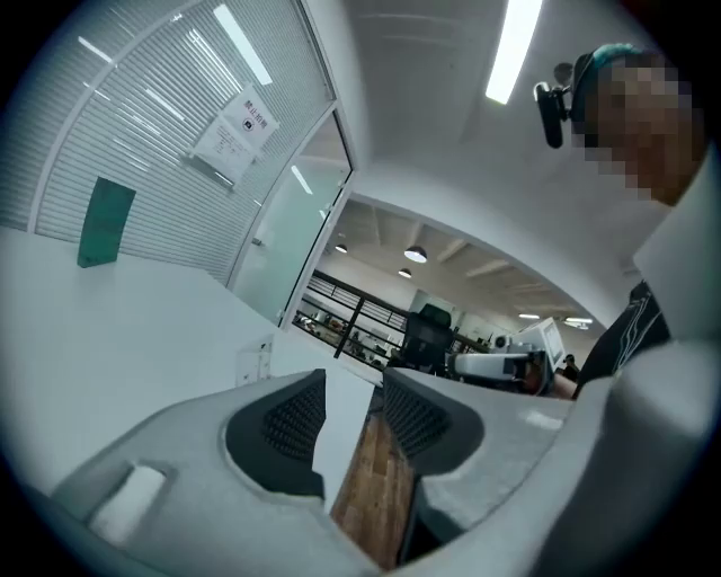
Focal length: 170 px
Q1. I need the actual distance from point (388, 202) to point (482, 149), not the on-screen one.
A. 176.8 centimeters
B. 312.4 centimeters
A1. A

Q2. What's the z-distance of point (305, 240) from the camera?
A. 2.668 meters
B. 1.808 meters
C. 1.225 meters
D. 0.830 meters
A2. B

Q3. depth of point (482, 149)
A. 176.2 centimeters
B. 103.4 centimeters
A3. A

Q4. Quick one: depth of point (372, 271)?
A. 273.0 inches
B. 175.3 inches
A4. B

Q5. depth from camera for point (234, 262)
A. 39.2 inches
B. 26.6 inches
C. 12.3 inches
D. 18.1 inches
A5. A

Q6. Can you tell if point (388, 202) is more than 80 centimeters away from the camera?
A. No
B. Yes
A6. B

